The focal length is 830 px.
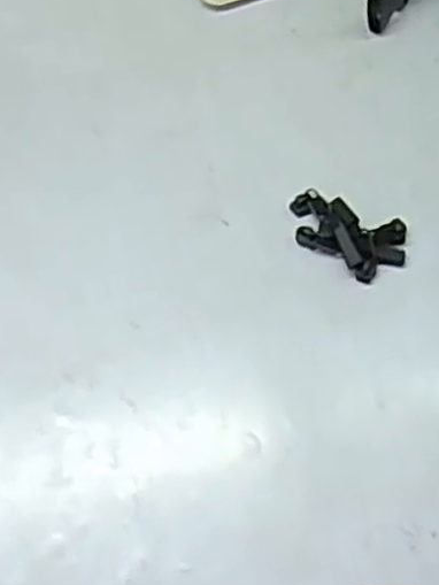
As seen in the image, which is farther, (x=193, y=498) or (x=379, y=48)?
(x=379, y=48)

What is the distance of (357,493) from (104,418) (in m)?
0.126

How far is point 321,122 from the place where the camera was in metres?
0.495

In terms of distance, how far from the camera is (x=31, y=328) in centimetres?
43.3

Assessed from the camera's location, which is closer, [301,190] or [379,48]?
[301,190]

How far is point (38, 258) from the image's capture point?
453 mm

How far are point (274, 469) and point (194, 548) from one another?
5.1cm

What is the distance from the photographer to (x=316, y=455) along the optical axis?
39.6 centimetres

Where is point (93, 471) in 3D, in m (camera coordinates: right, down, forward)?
(-0.058, 0.084, 0.395)

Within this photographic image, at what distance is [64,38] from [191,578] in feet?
1.088

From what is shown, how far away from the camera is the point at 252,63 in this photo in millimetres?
516

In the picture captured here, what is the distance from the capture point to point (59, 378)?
418 millimetres

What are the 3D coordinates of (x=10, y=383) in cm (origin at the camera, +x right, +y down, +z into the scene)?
(-10.2, 4.5, 41.7)

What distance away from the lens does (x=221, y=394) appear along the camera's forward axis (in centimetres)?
41.4

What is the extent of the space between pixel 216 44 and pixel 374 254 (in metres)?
0.179

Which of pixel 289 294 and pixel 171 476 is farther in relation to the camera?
pixel 289 294

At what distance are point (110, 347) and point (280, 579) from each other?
0.460ft

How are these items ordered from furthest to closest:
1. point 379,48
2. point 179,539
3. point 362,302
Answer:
point 379,48
point 362,302
point 179,539

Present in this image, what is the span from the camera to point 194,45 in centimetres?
52.1

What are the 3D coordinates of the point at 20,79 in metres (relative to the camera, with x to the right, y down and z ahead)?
(-0.119, -0.128, 0.508)

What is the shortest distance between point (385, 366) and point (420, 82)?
0.193m

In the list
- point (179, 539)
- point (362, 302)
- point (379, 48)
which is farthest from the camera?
point (379, 48)

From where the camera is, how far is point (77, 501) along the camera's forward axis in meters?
0.388
